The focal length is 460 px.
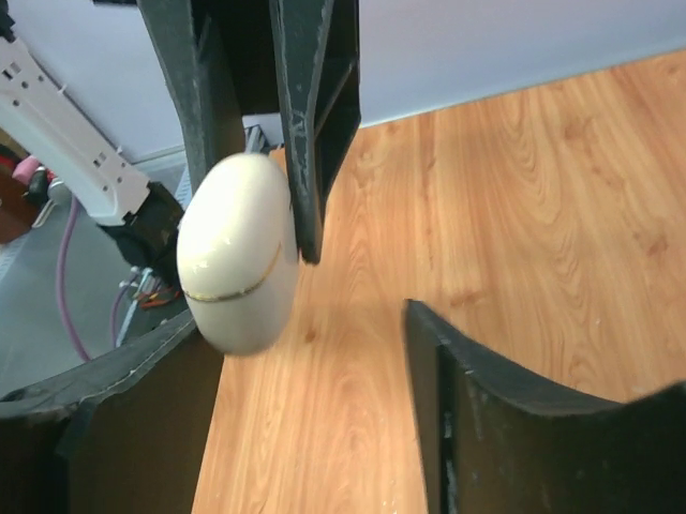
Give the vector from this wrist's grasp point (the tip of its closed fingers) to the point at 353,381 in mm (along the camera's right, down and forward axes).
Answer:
(19, 107, 310)

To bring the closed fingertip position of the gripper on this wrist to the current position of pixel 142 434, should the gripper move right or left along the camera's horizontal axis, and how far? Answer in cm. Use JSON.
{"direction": "left", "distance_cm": 2.8}

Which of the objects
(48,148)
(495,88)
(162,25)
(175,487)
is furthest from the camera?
(495,88)

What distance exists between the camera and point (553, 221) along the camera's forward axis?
1.610ft

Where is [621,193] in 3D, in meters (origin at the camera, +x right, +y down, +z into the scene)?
(0.289, -0.067, 0.482)

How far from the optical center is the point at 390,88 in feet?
2.375

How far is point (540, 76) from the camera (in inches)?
26.73

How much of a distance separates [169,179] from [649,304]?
72.0 centimetres

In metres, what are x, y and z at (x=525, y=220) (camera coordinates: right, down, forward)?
(0.198, -0.040, 0.503)

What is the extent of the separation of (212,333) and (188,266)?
0.018 meters

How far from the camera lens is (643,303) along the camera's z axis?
0.409 meters

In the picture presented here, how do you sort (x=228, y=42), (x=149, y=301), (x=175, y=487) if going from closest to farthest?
1. (x=175, y=487)
2. (x=228, y=42)
3. (x=149, y=301)

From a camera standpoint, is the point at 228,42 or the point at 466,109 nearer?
the point at 228,42

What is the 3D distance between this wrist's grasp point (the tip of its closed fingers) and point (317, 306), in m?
0.382

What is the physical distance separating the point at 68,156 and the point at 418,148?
1.386ft

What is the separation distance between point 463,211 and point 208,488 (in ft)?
1.316

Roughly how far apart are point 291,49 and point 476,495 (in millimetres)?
116

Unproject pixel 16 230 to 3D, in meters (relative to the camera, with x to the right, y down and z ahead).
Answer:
(-0.630, -0.051, 0.864)

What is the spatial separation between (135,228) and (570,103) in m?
0.551

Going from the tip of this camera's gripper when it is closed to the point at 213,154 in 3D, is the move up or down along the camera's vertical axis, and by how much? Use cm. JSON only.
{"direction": "up", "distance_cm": 4.7}

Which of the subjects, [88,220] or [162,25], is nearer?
[162,25]

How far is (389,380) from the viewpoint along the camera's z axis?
0.446 m

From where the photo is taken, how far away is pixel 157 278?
2.008 feet

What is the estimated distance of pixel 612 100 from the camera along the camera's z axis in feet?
1.850

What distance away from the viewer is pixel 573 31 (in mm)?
637

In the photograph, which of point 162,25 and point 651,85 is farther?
point 651,85

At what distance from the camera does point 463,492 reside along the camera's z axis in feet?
0.279
